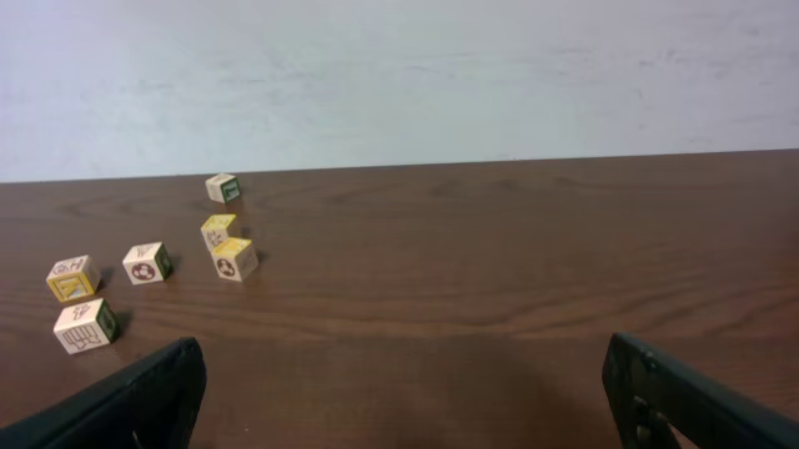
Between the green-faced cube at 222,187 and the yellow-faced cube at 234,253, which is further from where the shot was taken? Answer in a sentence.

Given the yellow-faced cube at 234,253 and the green-faced cube at 222,187, the farther one from the lens is the green-faced cube.

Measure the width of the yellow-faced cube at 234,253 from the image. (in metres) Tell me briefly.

The yellow-faced cube at 234,253 is approximately 0.040 metres in width.

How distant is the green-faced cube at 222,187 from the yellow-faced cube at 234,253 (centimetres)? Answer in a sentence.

The green-faced cube at 222,187 lies at a distance from the yellow-faced cube at 234,253 of about 17.8 centimetres.

